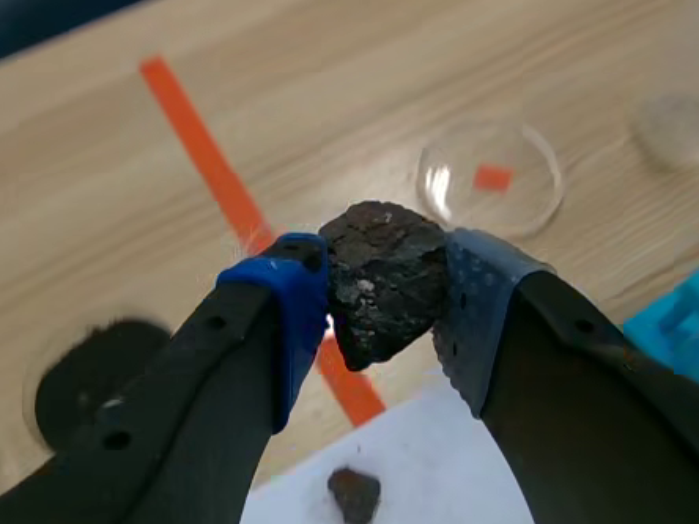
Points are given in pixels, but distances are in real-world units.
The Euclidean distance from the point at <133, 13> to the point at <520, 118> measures 316 mm.
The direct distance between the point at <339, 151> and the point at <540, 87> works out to 150 mm.
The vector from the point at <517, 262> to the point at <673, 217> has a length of 304 mm.
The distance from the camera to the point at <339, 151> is 412 mm.
